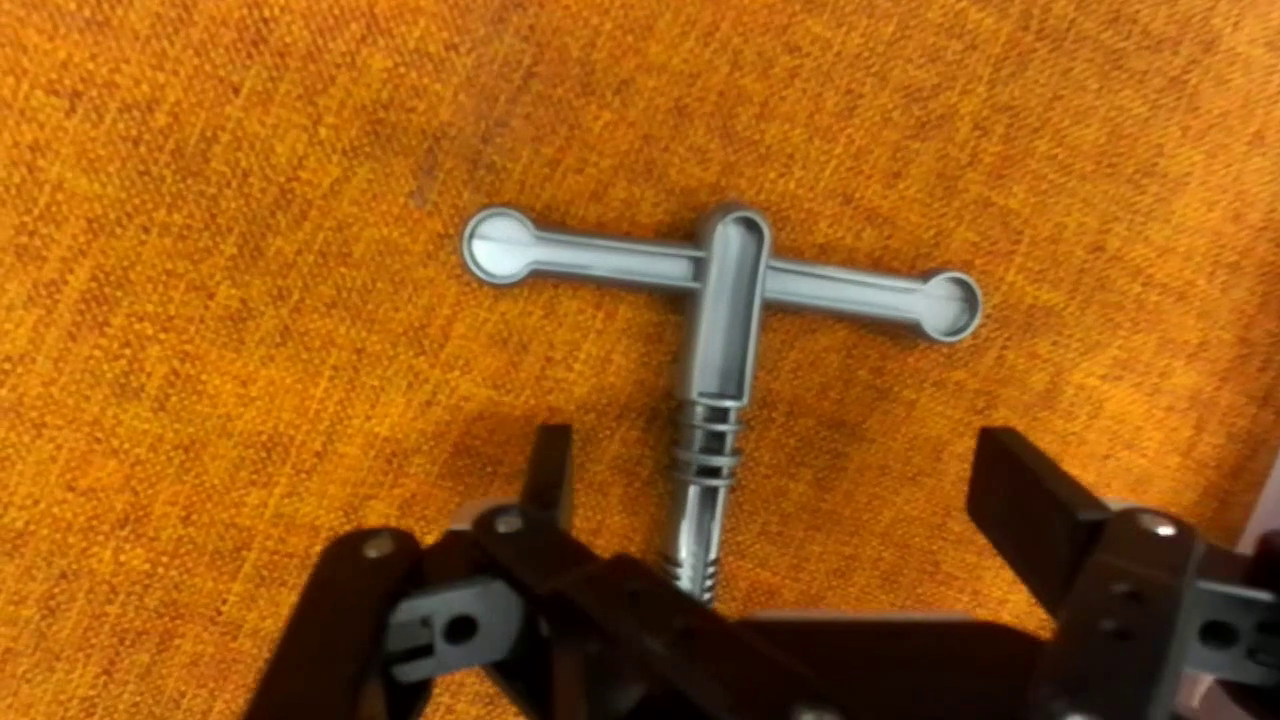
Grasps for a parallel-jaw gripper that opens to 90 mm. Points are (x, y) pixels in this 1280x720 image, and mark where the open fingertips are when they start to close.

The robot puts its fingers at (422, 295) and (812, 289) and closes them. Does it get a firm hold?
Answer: No

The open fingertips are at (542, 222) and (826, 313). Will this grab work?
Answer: No

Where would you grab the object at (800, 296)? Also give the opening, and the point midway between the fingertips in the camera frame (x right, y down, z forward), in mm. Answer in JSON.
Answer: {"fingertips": [[579, 374], [798, 168]], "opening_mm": 64, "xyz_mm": [10, -20, 155]}

